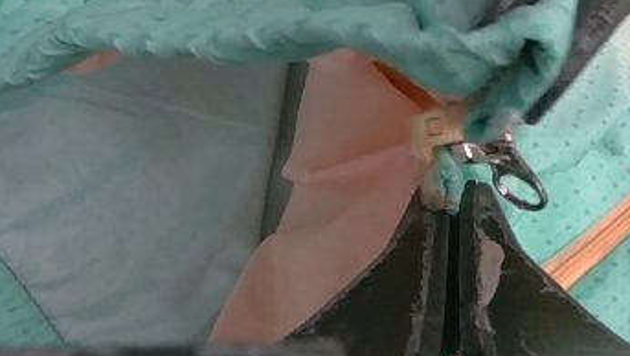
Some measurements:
**Which lies at a shorter distance from the camera: the spot at pixel (30, 8) or the spot at pixel (373, 318)?**
the spot at pixel (373, 318)

**How far is the spot at pixel (48, 147) from where the picture was taken? No need to be exact.**
roughly 28 cm

**Find out if the spot at pixel (109, 311) is farther than 14 cm from the camera
True or false?**
true

